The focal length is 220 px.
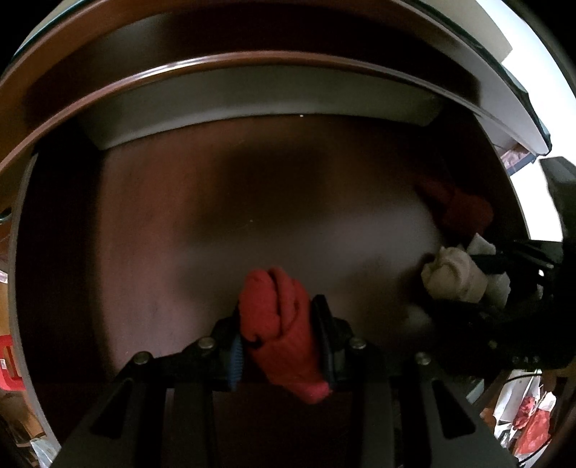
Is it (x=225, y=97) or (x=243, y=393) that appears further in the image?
(x=225, y=97)

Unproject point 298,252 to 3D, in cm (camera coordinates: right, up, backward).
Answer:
(1.1, -0.4, -14.8)

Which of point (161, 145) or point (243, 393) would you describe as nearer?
point (243, 393)

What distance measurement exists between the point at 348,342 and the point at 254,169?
134 millimetres

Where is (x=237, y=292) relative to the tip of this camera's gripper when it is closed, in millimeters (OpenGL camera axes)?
(-28, 6, -5)

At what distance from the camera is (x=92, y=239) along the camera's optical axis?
0.406ft

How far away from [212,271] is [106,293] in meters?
0.084

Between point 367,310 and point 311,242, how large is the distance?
2.53 inches

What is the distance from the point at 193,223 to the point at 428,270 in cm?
17.0

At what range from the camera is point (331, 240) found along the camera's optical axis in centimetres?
15.4

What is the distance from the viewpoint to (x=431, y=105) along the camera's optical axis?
16.8 cm

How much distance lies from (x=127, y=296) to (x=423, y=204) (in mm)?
258

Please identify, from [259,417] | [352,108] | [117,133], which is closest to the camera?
[259,417]

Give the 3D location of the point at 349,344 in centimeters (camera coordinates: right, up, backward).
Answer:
(2.6, -3.8, -7.6)

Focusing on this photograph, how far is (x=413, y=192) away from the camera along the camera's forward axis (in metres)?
0.178

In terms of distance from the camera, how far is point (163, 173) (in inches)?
5.77

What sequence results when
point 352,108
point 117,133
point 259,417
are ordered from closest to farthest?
point 259,417 < point 117,133 < point 352,108

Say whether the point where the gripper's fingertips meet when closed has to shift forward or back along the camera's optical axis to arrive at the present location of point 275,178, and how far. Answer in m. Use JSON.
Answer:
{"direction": "forward", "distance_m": 0.029}

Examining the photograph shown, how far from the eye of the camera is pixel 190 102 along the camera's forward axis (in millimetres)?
144

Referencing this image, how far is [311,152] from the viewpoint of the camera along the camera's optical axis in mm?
171

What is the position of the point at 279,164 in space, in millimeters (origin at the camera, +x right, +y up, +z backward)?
(-2, 63, -163)

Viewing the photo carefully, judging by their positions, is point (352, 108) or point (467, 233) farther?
point (352, 108)

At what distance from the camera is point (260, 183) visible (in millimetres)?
157

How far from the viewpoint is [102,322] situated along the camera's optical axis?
112 millimetres

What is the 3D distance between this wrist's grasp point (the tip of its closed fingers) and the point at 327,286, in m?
0.035

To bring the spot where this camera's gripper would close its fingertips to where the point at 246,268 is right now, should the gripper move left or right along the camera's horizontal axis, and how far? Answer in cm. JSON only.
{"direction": "left", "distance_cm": 2.3}

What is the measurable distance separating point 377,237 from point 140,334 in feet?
0.615
